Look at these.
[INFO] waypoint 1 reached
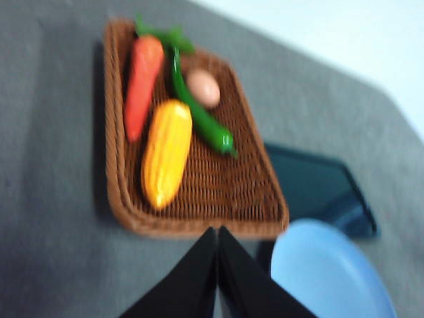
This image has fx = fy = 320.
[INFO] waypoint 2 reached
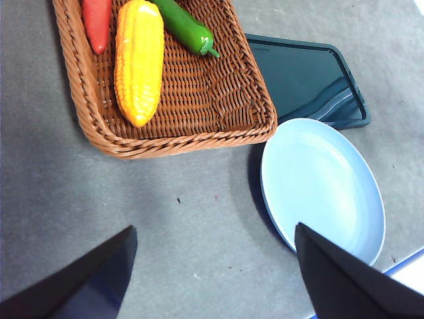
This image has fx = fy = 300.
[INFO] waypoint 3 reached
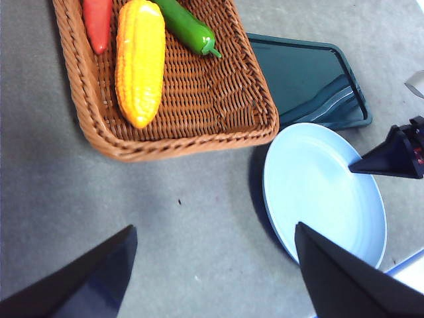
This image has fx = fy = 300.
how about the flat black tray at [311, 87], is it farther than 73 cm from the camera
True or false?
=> false
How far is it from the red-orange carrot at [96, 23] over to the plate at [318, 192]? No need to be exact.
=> My estimate is 33 cm.
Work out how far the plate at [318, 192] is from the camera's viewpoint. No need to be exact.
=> The camera is 40 cm from the plate at [318, 192].
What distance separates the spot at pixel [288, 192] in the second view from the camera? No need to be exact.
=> I'd say 37 cm.
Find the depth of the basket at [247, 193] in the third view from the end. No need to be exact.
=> Looks like 39 cm.
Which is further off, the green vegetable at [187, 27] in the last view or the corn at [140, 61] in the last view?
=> The green vegetable is the more distant one.
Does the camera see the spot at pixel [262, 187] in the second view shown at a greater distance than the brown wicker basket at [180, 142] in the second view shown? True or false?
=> true
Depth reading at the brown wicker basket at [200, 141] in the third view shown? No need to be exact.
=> About 26 cm from the camera.
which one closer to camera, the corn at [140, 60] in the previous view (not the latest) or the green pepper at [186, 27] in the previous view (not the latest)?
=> Looks like the corn.
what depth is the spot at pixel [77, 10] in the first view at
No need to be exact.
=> 48 cm from the camera.
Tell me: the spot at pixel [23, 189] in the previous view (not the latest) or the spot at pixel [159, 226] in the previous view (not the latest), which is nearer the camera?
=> Should be the spot at pixel [23, 189] in the previous view (not the latest).
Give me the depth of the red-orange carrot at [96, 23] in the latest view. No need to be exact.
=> The red-orange carrot at [96, 23] in the latest view sits about 29 cm away.
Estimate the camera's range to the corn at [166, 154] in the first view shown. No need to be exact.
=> Depth: 33 cm.
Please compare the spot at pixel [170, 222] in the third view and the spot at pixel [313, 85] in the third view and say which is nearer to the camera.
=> The spot at pixel [170, 222] in the third view is closest.
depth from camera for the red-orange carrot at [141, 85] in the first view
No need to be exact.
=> Around 38 cm.
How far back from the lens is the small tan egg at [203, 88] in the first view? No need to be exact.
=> About 45 cm from the camera.
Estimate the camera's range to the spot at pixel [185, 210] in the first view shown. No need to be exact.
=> It's about 35 cm away.
